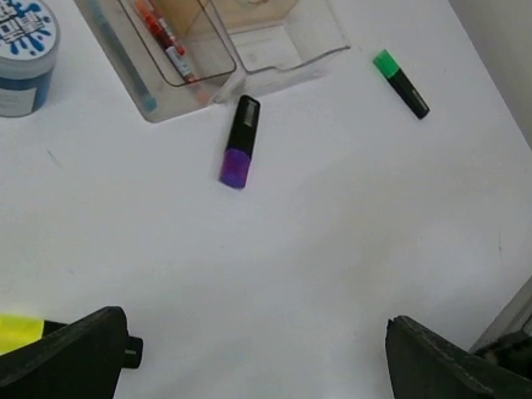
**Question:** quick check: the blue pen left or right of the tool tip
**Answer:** left

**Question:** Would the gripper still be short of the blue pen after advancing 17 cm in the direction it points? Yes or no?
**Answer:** yes

